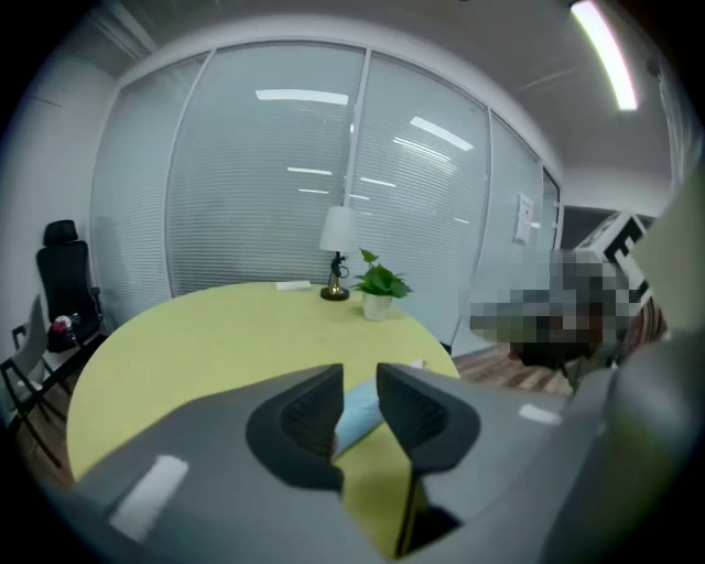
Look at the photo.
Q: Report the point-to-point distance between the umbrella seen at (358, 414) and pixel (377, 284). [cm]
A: 32.2 centimeters
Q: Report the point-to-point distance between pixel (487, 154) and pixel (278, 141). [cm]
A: 152.1 centimeters
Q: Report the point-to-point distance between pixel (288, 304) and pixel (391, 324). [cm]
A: 38.1 centimeters
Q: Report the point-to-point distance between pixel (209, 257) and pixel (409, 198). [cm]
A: 120.7 centimeters
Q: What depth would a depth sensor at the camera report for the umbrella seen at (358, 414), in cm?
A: 18.9 centimeters
